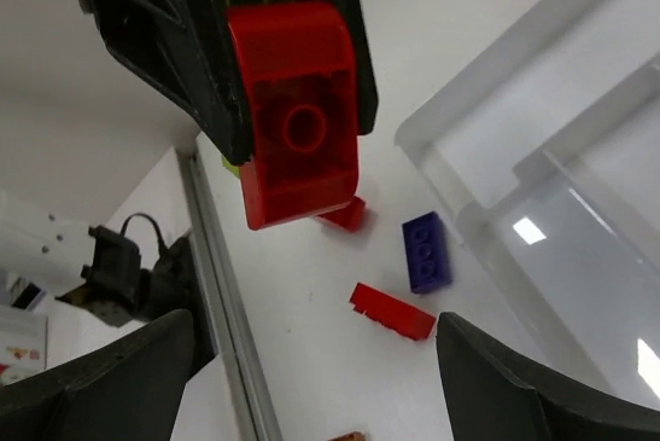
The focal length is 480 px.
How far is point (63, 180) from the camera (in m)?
0.732
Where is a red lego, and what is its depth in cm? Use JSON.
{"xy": [292, 46], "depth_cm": 12.1}
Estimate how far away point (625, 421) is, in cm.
6.5
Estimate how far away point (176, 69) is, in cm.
14.4
